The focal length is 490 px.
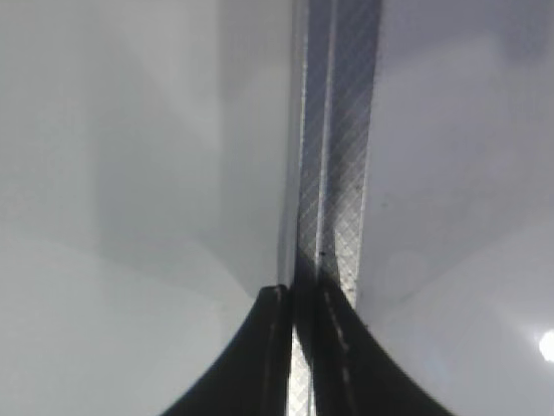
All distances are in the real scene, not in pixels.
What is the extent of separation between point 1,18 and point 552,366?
0.572 feet

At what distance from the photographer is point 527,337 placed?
14.7 cm

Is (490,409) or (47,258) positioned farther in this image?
(490,409)

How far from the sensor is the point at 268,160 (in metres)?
0.12

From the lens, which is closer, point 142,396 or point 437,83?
point 437,83

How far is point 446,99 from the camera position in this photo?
0.12 m

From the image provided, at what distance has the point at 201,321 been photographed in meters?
0.14

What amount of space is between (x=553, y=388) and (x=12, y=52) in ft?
0.58

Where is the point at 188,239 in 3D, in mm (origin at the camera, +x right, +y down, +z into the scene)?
(-23, 8, 128)

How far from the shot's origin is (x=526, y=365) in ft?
0.50

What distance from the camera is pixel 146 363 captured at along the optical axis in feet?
0.46

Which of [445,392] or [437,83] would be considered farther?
[445,392]

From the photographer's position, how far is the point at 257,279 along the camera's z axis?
5.28 inches

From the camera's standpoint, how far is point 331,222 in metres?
0.13

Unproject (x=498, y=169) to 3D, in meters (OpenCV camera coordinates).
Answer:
(0.057, -0.010, 0.126)

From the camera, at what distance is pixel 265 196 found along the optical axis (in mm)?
126

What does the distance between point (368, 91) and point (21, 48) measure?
7.7 centimetres

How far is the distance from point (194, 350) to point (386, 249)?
0.197ft

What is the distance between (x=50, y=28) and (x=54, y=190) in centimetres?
3.7

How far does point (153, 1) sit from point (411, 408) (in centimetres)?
9.3

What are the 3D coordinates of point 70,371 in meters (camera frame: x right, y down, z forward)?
(-0.056, 0.044, 0.138)
